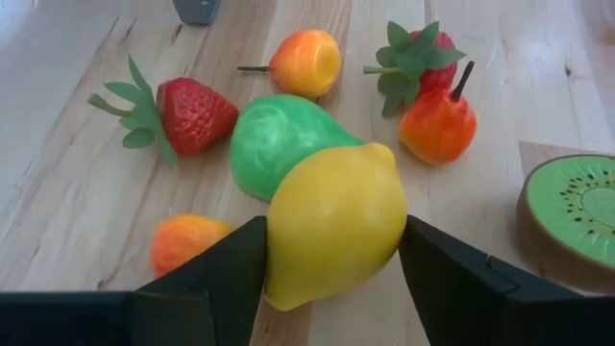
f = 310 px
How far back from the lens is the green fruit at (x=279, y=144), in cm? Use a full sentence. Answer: From the viewpoint of this photo, the green fruit at (x=279, y=144) is 11.7 cm away.
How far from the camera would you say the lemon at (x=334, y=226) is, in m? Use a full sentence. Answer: From the lens, the lemon at (x=334, y=226) is about 0.085 m away.
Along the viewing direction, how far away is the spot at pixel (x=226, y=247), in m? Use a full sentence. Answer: The spot at pixel (x=226, y=247) appears at a camera distance of 0.078 m.
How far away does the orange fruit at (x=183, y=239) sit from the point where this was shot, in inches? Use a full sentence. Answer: The orange fruit at (x=183, y=239) lies at roughly 3.8 in from the camera.
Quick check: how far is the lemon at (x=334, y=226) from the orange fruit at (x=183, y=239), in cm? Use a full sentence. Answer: Measured point to point, the lemon at (x=334, y=226) and the orange fruit at (x=183, y=239) are 4.7 cm apart.
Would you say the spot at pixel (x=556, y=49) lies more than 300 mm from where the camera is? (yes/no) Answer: no
